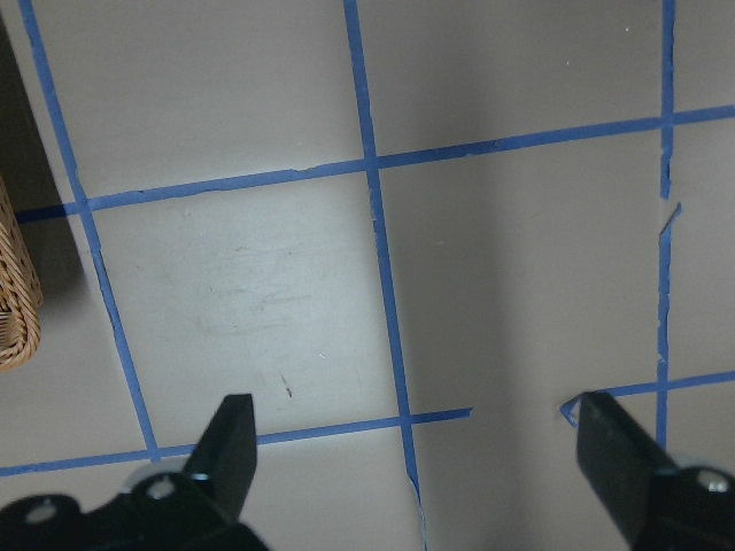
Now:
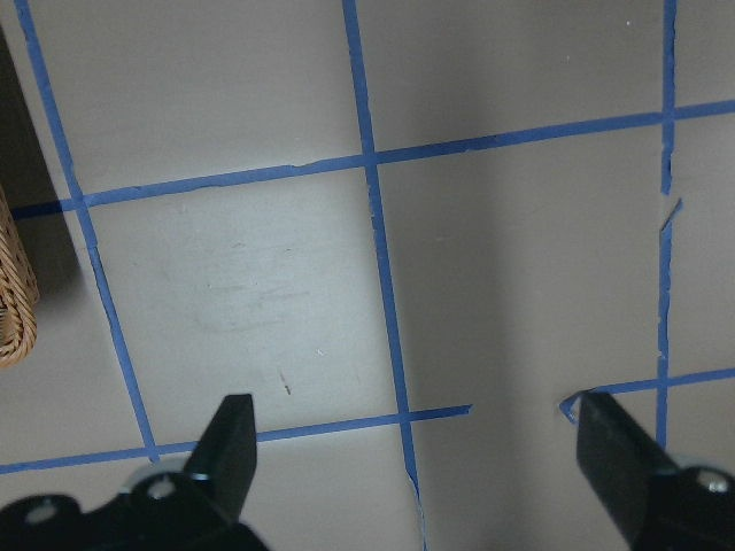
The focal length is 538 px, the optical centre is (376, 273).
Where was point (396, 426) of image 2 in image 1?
[397, 429]
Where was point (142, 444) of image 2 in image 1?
[145, 447]
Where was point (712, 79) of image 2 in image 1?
[711, 85]
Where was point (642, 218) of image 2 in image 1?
[642, 222]
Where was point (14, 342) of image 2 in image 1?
[18, 345]
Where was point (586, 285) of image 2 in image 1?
[586, 288]
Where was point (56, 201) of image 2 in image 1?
[60, 205]
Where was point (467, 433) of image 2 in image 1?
[468, 436]
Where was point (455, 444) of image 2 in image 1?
[456, 447]
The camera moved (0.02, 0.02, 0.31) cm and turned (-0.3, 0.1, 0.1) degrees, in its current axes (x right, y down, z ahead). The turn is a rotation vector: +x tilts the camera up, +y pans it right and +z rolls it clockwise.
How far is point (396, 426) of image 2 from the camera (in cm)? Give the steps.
Same point in image 1: (397, 429)
Lens distortion: small
Corrected for the turn = (397, 429) rotated by (0.3, -0.1, -0.1) degrees = (396, 426)
Disparity in x = 396 - 396 = 0 px, too small to triangulate
Depth by eye ≈ 49.8 cm
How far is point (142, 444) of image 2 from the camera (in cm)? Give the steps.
Same point in image 1: (145, 447)
Lens distortion: small
Corrected for the turn = (145, 447) rotated by (0.3, -0.1, -0.1) degrees = (145, 444)
Disparity in x = 145 - 142 = 3 px, too small to triangulate
Depth by eye ≈ 49.7 cm
